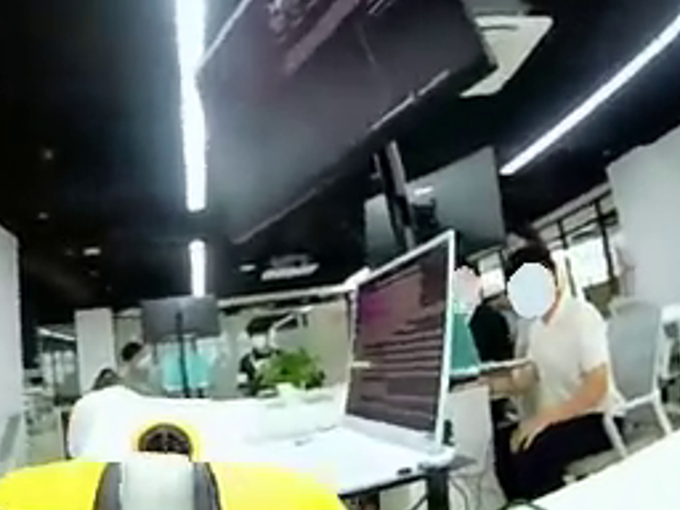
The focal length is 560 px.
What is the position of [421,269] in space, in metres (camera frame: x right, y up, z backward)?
(0.101, -0.019, -0.689)

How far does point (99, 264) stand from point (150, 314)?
5.398ft

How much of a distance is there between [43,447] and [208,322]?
2186 mm

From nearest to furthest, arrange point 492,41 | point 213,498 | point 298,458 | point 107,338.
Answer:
point 213,498 → point 298,458 → point 492,41 → point 107,338

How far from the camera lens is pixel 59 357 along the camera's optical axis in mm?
5007

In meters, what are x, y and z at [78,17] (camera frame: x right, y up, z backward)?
(-1.252, 1.198, -2.386)

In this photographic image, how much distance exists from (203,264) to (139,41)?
3.27m

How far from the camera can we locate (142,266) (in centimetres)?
553.7

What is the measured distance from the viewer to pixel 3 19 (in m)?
2.20

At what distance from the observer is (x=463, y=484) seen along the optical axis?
1.92 m

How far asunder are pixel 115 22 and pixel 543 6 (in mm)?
2607

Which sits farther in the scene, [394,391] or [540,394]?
[540,394]

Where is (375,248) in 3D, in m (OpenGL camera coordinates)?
(0.139, 0.024, -2.158)

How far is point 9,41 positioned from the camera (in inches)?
93.16

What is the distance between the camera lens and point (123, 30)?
2597 millimetres

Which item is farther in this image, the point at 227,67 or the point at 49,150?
the point at 49,150

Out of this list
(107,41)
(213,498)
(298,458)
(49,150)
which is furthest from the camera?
(49,150)

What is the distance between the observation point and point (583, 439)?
6.195 feet

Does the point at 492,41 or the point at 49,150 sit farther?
the point at 49,150

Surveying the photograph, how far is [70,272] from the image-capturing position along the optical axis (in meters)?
5.24

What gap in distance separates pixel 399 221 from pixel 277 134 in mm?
225

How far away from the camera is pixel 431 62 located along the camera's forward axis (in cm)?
58.4

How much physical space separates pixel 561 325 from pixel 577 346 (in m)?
0.11
